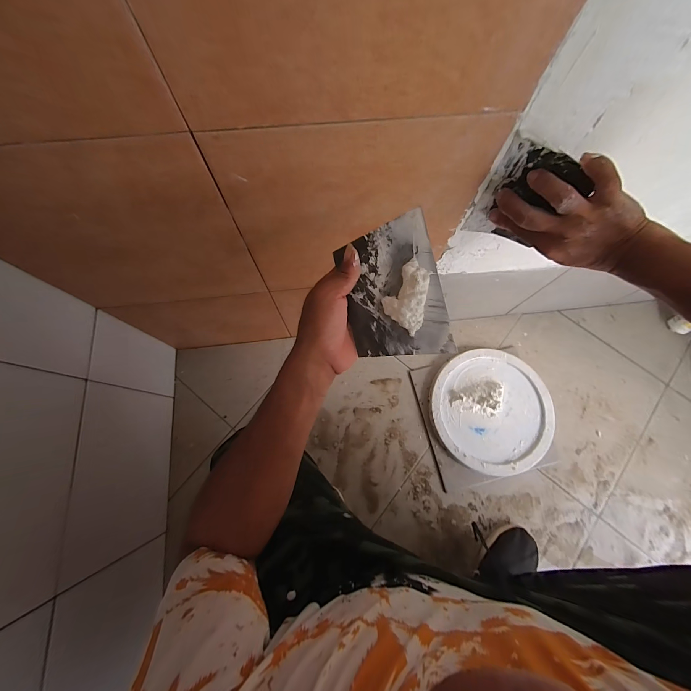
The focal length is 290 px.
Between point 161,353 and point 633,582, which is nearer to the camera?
point 633,582

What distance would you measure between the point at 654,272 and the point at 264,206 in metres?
0.417

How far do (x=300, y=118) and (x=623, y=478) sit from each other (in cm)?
102.5

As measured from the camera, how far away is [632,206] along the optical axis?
0.954ft

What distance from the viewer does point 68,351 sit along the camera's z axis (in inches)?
18.22

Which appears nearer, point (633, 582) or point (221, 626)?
point (221, 626)

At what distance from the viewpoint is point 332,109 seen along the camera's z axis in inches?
9.48

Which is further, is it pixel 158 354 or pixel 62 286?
pixel 158 354

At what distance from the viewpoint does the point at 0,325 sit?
0.391m

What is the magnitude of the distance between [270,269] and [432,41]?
12.81 inches

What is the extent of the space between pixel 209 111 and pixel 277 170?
0.231 feet

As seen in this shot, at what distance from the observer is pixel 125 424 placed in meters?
0.578

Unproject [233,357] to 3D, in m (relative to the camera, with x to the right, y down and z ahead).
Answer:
(-0.290, 0.030, 0.761)

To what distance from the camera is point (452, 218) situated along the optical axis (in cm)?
39.7

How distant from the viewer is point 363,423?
737mm

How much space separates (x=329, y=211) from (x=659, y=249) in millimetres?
347

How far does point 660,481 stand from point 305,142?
1.087 meters

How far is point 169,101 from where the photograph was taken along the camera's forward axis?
0.220 m

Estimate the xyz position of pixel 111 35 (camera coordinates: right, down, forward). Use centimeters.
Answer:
(-14.7, -19.5, 18.4)

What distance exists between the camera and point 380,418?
0.741 m

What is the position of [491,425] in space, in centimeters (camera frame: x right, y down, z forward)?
(36.6, 19.9, 73.3)

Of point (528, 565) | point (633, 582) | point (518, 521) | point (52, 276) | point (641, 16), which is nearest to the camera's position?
point (641, 16)

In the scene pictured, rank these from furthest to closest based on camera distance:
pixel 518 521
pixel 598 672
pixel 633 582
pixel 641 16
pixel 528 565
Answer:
pixel 518 521 > pixel 528 565 > pixel 633 582 > pixel 641 16 > pixel 598 672
